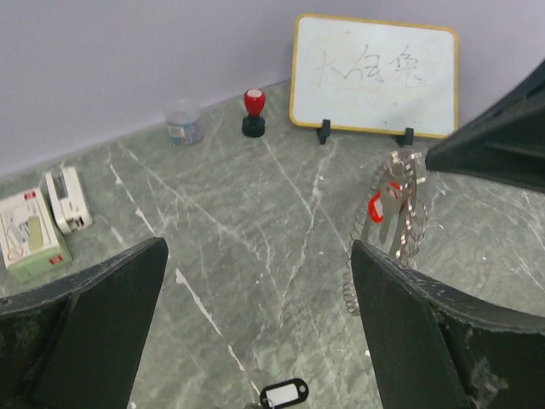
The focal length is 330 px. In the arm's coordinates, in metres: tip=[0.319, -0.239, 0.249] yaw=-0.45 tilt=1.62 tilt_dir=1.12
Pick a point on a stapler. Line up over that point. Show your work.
Stapler: pixel (69, 204)
Where the gripper would land: (255, 391)
Gap right in the image: about -0.246 m
Gap up in the image: about 0.197 m
Image right, in the arm's axes = (cos(yaw), sin(yaw)) = (cos(-0.45), sin(-0.45)) = (0.900, -0.435)
Image up, in the arm's axes = (-sin(yaw), cos(yaw)) = (0.435, 0.900)
Move = gap right * image right + gap up * image up = -0.246 * (0.900, -0.435) + 0.197 * (0.435, 0.900) = (-0.136, 0.284) m
Target = tip + move = (0.319, -0.239) + (-0.136, 0.284) = (0.183, 0.045) m
Length of the move = sqrt((-0.136)^2 + 0.284^2) = 0.315 m
Already lined up (within 0.02 m)? 0.315 >= 0.02, so no
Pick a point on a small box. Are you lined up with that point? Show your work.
Small box: pixel (35, 249)
Where the gripper would land: (255, 391)
Gap right in the image: about -0.251 m
Gap up in the image: about 0.123 m
Image right, in the arm's axes = (cos(yaw), sin(yaw)) = (cos(-0.45), sin(-0.45)) = (0.900, -0.435)
Image up, in the arm's axes = (-sin(yaw), cos(yaw)) = (0.435, 0.900)
Move = gap right * image right + gap up * image up = -0.251 * (0.900, -0.435) + 0.123 * (0.435, 0.900) = (-0.172, 0.220) m
Target = tip + move = (0.319, -0.239) + (-0.172, 0.220) = (0.147, -0.019) m
Length of the move = sqrt((-0.172)^2 + 0.220^2) = 0.279 m
Lined up (within 0.02 m)? 0.279 >= 0.02, so no
